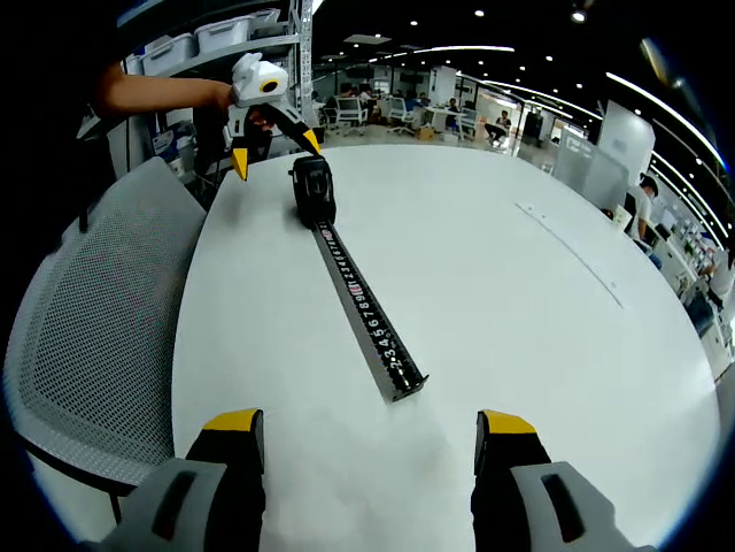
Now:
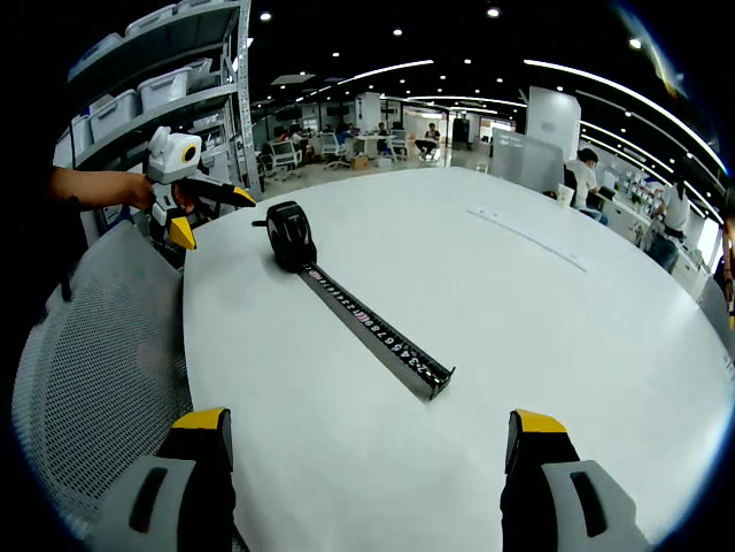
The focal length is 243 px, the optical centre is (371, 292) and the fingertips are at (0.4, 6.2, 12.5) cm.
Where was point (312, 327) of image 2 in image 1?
[306, 289]
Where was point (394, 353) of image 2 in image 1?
[372, 339]
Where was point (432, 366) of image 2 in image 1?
[407, 365]
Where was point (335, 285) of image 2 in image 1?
[343, 250]
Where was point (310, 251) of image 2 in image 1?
[329, 209]
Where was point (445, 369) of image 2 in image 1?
[418, 373]
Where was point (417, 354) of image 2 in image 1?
[396, 347]
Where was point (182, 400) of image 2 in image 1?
[170, 340]
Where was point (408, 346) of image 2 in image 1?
[390, 335]
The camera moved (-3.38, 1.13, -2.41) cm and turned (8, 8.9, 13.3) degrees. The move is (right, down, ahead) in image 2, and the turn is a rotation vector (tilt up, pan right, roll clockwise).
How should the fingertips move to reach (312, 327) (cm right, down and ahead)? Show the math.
In image 1: (306, 289)
Lens distortion: small
Without the rotation = (306, 289) rotated by (-8, -8.9, -13.3) degrees = (268, 344)
Parallax in x = 268 - 312 = -44 px
Pixels from centre = 268 - 371 = -103 px
Depth = (focal length * move right - pixels from centre * move ahead) / parallax = (243 * (-3.38) - (-103) * (-2.41)) / (-44) = (-821.34 - 248.23) / (-44) = -1069.57 / (-44) = 24.3 cm
Right of the camera = (x - centre x) * depth / focal length = (312 - 371) * 24.3 / 243 = -5.9 cm
Down from the camera = (y - centre y) * depth / focal length = (327 - 292) * 24.3 / 243 = 3.5 cm
From the fingertips = (right, down, depth) - fingertips = (-5.9, 3.5, 24.3) - (0.4, 6.2, 12.5) = (-6.3, -2.7, 11.8) cm
Is that point where the fingertips would close? no
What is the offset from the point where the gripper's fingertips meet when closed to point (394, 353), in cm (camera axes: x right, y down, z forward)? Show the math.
In image 1: (372, 339)
Lens distortion: small
Without the rotation = (372, 339) rotated by (-8, -8.9, -13.3) degrees = (349, 379)
Parallax in x = 349 - 394 = -45 px
Pixels from centre = 349 - 371 = -22 px
Depth = (focal length * move right - pixels from centre * move ahead) / parallax = (243 * (-3.38) - (-22) * (-2.41)) / (-45) = (-821.34 - 53.02) / (-45) = -874.36 / (-45) = 19.4 cm
Right of the camera = (x - centre x) * depth / focal length = (394 - 371) * 19.4 / 243 = 1.8 cm
Down from the camera = (y - centre y) * depth / focal length = (353 - 292) * 19.4 / 243 = 4.9 cm
From the fingertips = (right, down, depth) - fingertips = (1.8, 4.9, 19.4) - (0.4, 6.2, 12.5) = (1.4, -1.3, 6.9) cm
Is that point where the fingertips would close? no
